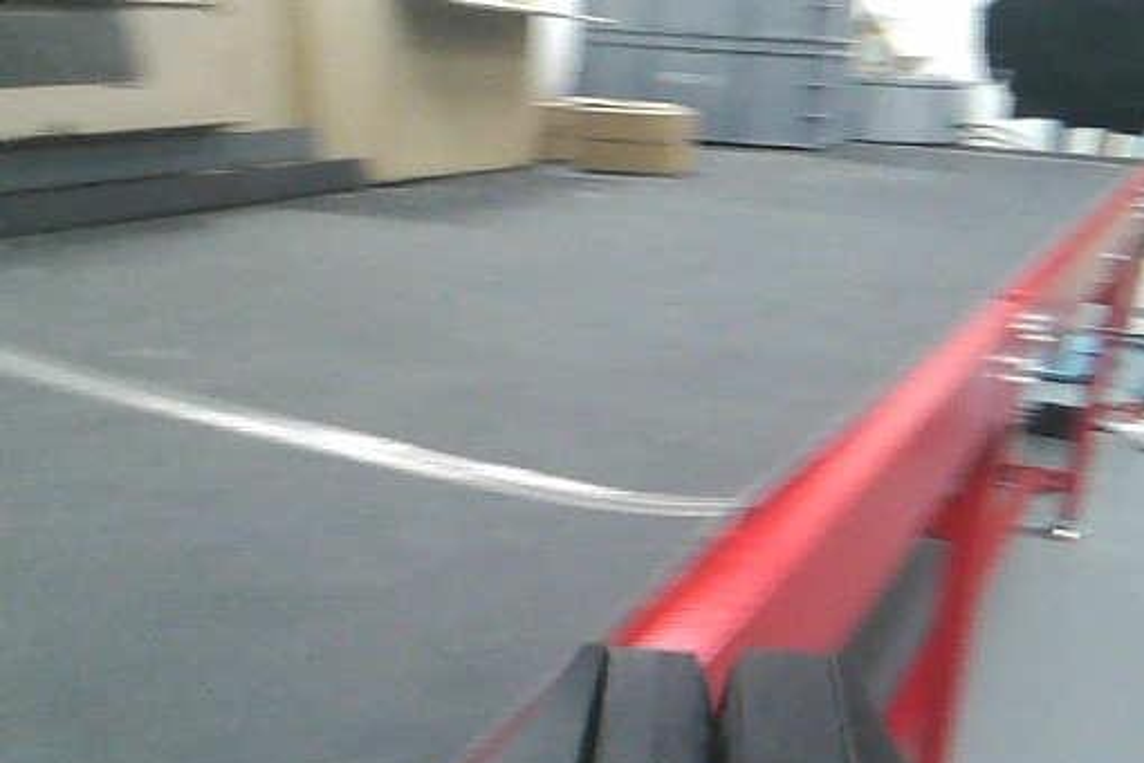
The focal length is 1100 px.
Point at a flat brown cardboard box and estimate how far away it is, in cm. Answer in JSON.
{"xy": [617, 138], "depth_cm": 183.1}
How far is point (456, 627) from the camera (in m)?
0.399
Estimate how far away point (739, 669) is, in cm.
11.5
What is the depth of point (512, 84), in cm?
174.0
